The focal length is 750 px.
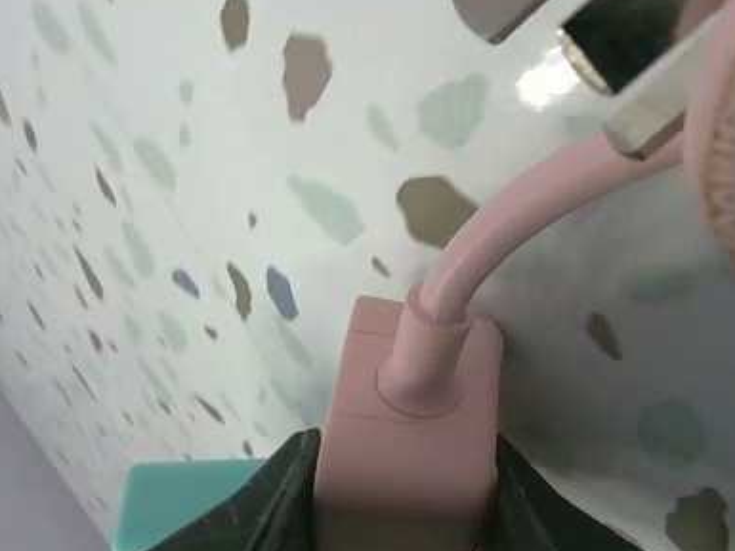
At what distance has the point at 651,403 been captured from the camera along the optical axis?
11.7 cm

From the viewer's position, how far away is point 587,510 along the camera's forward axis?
14.2 centimetres

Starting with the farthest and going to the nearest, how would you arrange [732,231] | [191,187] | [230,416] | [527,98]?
[230,416], [191,187], [527,98], [732,231]

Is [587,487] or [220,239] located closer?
[587,487]

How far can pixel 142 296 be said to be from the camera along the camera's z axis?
0.276 m

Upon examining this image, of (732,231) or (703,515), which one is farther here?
(703,515)

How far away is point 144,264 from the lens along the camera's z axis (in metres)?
0.259

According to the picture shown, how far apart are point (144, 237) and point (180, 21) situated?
0.311 ft

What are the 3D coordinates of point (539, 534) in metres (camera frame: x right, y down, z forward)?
(0.022, 0.033, 0.092)

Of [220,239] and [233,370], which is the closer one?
[220,239]

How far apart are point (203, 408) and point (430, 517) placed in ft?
0.623

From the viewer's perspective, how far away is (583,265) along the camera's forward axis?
11.5cm

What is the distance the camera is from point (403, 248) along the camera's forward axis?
0.484 feet

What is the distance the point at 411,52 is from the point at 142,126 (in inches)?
4.30

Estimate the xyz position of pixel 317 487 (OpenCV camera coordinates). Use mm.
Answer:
(-8, 33, 114)

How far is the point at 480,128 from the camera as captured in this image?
0.389 feet

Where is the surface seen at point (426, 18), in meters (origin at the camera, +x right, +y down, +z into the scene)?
(0.009, -0.038, 0.116)

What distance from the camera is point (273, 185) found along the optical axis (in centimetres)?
17.2

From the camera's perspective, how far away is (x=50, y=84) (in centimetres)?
24.3

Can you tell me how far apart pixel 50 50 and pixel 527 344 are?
6.80 inches

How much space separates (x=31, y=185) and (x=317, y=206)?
0.193m

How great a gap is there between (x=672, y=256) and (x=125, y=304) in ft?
0.778

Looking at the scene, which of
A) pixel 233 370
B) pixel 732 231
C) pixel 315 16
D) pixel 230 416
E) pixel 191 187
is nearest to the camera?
pixel 732 231
